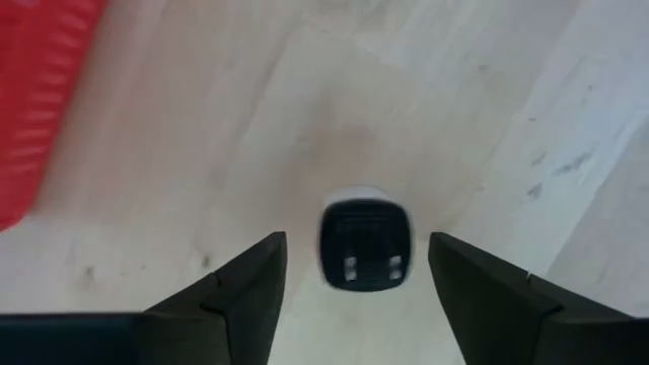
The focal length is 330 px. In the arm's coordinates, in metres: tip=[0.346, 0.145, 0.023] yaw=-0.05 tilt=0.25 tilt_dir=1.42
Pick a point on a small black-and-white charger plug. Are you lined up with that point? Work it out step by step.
Small black-and-white charger plug: at (366, 246)
Spot straight below the gripper: (357, 242)
Offset right in the image ≈ 0.002 m
Offset up in the image ≈ -0.001 m
Image right, in the arm's axes = (cos(yaw), sin(yaw)) = (cos(-0.05), sin(-0.05)) = (0.999, -0.050)
Image up, in the arm's axes = (-sin(yaw), cos(yaw)) = (0.050, 0.999)
Move = offset right * image right + offset up * image up = 0.002 * (0.999, -0.050) + (-0.001) * (0.050, 0.999) = (0.002, -0.001) m
New position = tip + move = (0.346, 0.145) + (0.002, -0.001) = (0.348, 0.144) m
Distance to move = sqrt(0.002^2 + (-0.001)^2) = 0.002 m
Lined up (within 0.02 m)? 0.002 < 0.02, so yes
